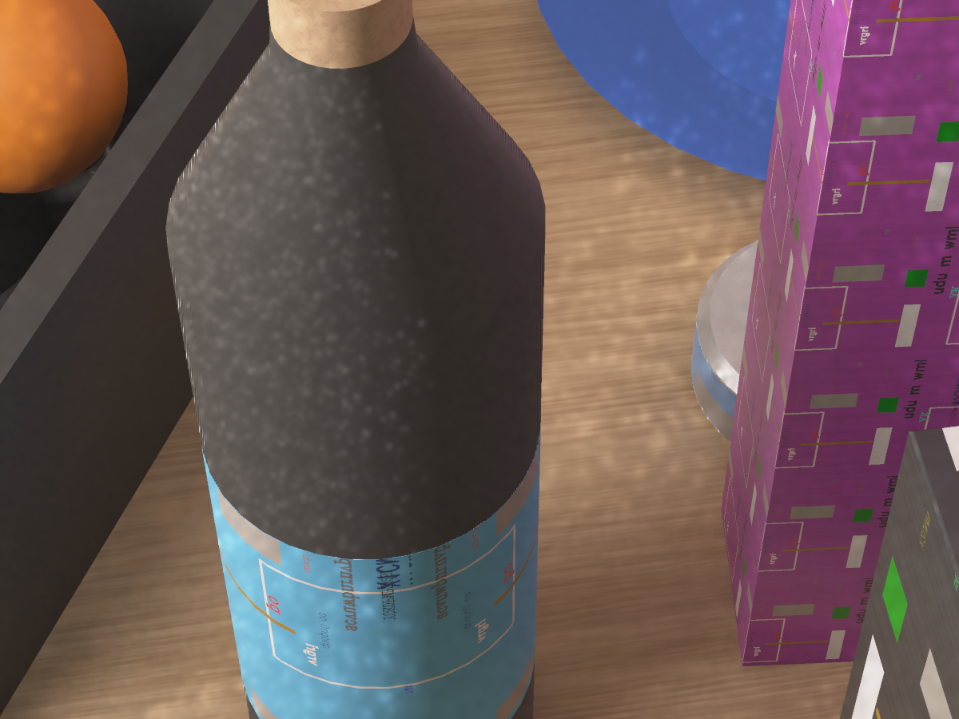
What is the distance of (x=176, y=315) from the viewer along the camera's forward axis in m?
0.75

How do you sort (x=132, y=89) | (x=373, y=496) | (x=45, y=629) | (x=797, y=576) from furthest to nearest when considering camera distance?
(x=132, y=89)
(x=45, y=629)
(x=797, y=576)
(x=373, y=496)

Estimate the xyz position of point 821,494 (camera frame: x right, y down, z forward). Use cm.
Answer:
(9.7, 3.8, 64.4)

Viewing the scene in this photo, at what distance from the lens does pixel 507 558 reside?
591 mm

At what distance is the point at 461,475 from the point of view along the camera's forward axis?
54.4 cm

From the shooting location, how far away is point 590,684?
71.5cm

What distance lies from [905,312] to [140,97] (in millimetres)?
343

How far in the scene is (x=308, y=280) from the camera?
0.49 m

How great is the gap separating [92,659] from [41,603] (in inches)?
0.99

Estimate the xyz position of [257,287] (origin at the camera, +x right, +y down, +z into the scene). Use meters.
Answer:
(-0.049, -0.016, 0.497)

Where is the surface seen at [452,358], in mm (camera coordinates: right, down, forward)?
(-6, 0, 507)

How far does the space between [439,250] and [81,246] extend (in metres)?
0.21

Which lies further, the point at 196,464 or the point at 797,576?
the point at 196,464

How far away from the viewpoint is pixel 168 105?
0.71 metres

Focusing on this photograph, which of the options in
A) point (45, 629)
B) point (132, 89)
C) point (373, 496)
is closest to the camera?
point (373, 496)

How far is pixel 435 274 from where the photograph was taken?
0.49 meters

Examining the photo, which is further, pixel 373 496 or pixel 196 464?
pixel 196 464

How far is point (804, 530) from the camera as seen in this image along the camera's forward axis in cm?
65.8

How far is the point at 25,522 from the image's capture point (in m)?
0.68

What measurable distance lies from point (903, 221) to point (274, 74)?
166mm

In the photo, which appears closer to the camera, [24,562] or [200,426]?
[200,426]

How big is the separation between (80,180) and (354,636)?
0.929 feet

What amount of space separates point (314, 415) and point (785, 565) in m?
0.21
